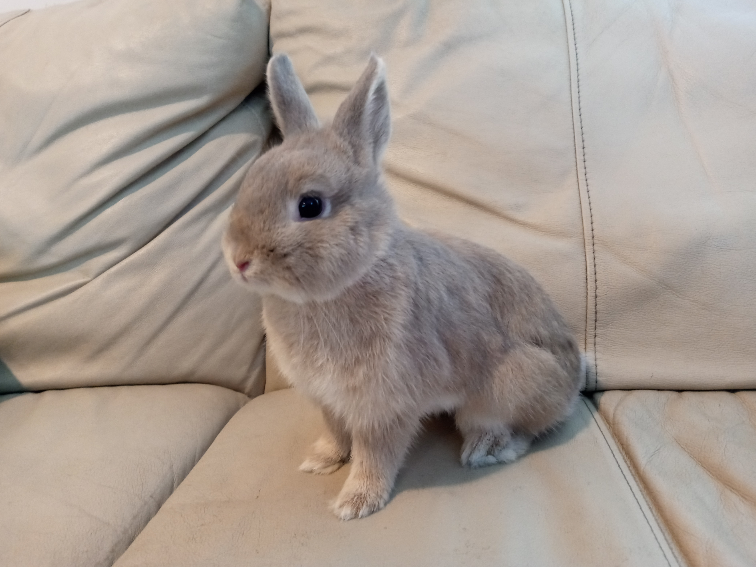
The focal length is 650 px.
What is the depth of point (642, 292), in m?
0.406
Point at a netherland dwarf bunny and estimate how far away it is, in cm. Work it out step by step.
Pixel: (385, 304)
Opposite edges: (268, 66), (495, 459)
Apparent size = √((495 − 268)² + (459 − 66)²) = 454 px
Physical size ≈ 23.0 cm
Depth = focal length × physical size / apparent size = 650 × 23.0 / 454 = 32.9 cm
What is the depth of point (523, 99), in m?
0.426
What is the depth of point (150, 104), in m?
0.446
